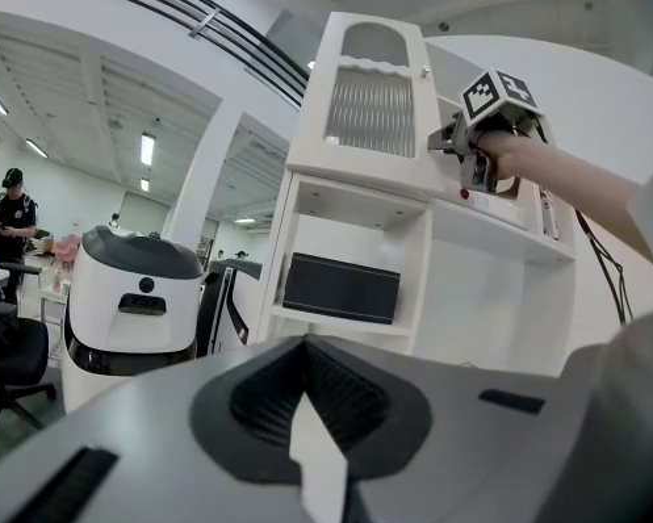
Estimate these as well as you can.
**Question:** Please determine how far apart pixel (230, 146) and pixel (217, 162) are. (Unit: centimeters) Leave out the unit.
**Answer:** 111.5

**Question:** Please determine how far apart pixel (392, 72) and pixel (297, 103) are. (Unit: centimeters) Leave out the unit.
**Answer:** 238.9

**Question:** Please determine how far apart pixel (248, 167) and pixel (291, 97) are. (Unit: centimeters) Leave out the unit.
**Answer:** 132.0

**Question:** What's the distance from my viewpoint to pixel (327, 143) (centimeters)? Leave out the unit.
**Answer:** 33.5

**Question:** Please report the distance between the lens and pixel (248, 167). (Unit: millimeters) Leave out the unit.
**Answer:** 2862

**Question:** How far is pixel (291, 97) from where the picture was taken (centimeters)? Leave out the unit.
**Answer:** 200.6

